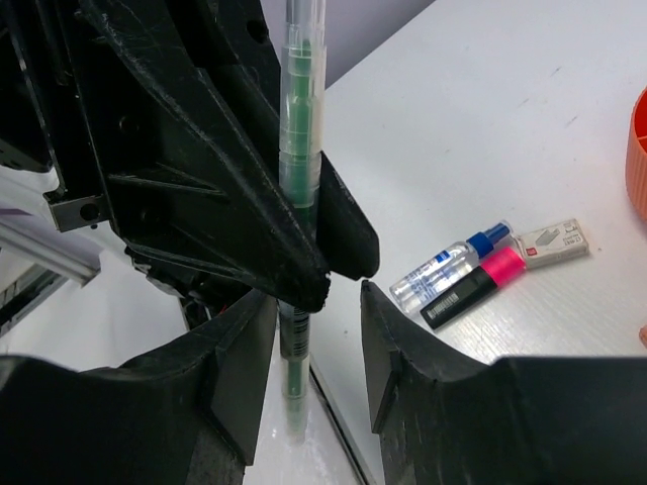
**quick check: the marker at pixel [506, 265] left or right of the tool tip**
From what I can see, right.

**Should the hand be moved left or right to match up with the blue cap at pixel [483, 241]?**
Right, as far as I can tell.

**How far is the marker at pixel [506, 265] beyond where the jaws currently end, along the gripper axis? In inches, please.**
That'd be 5.4 inches.

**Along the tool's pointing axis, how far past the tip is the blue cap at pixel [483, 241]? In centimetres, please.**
16.2 centimetres or so.

